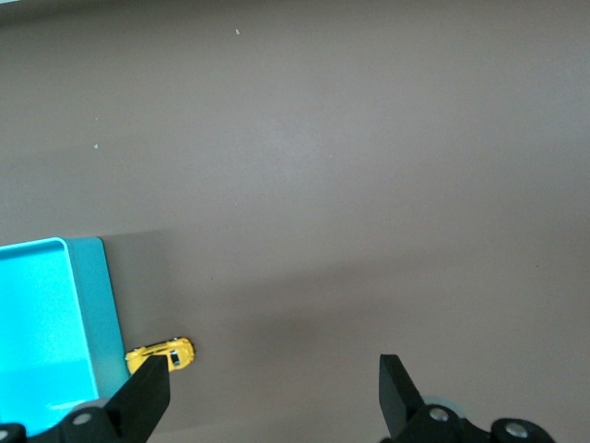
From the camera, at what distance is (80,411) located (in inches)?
4.10

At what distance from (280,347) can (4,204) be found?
498 millimetres

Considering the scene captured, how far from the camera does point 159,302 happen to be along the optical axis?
577 millimetres

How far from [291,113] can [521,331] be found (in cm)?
51.1

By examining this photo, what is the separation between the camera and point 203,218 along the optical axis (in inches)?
22.25

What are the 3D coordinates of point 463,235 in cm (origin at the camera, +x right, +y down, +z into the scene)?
(26.3, 1.6, 56.6)

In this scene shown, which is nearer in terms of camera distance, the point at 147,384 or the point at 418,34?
the point at 147,384

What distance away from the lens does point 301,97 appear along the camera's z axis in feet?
1.799

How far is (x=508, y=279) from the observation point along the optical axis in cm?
57.2

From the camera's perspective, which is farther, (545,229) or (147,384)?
(545,229)

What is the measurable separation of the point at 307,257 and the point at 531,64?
0.456m

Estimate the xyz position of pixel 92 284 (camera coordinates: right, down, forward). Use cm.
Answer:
(-29.6, 8.5, 51.2)

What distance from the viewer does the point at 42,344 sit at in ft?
1.897

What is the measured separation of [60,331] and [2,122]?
1.125 feet

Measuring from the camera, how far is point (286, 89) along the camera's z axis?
1.796 feet

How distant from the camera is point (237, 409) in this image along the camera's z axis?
593mm

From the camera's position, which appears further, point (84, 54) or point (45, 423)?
point (45, 423)
